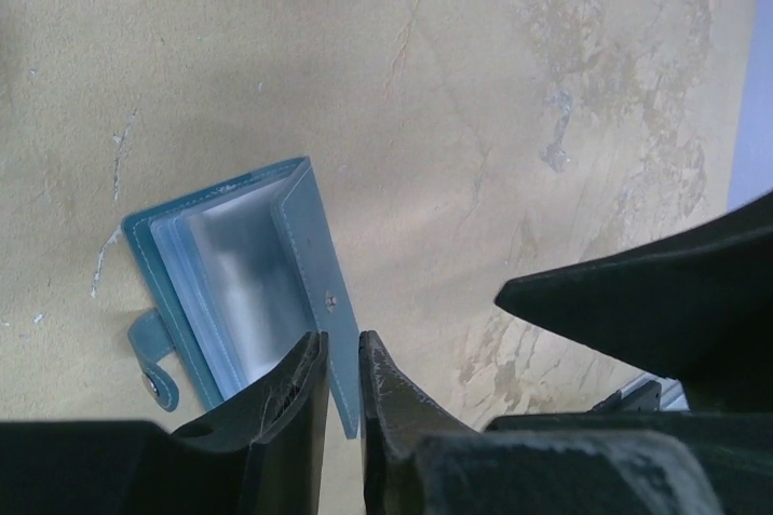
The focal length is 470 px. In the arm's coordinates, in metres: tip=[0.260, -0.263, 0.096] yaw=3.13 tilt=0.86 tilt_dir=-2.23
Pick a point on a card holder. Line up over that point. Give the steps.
Card holder: pixel (231, 245)
Where the gripper would land: (243, 289)
Error right in the image ≈ -0.016 m
Error up in the image ≈ 0.026 m
Image right, in the arm's axes = (cos(yaw), sin(yaw)) = (cos(3.13), sin(3.13)) = (-1.000, 0.012)
Image up, in the arm's axes = (-sin(yaw), cos(yaw)) = (-0.012, -1.000)
Move = error right × image right + error up × image up = -0.016 × (-1.000, 0.012) + 0.026 × (-0.012, -1.000) = (0.016, -0.026) m
Goal = tip + move = (0.260, -0.263) + (0.016, -0.026) = (0.276, -0.289) m
Distance to move = √(0.016² + (-0.026)²) = 0.031 m
Lined up before moving (within 0.02 m)? 0.031 ≥ 0.02, so no
